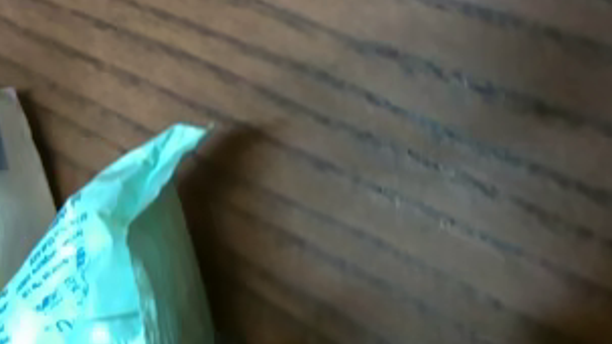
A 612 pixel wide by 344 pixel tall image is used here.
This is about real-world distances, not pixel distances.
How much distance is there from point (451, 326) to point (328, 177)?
3.4cm

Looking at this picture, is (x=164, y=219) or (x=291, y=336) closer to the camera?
(x=164, y=219)

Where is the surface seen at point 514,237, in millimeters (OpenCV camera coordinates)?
(34, 11, 111)

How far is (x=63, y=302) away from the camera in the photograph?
0.095m

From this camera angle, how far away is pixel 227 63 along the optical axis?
12.6 cm

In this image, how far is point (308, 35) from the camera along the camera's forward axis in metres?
0.121

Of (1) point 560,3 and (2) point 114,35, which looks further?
(2) point 114,35

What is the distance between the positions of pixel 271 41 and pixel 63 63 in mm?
48

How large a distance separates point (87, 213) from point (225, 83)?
41 millimetres

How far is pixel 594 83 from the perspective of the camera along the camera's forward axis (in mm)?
106

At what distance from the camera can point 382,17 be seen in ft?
0.381

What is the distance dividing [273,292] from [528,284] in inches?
1.80

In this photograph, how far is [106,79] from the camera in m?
0.135

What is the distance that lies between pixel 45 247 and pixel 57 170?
43mm

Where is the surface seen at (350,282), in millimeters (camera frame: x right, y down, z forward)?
(8, 20, 121)

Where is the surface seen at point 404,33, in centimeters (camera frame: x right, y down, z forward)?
(1.6, -2.3, 11.5)

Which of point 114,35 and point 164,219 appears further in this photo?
point 114,35

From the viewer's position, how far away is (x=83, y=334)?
0.090m

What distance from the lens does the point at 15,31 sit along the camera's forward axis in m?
0.142

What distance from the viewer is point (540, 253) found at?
0.361 ft
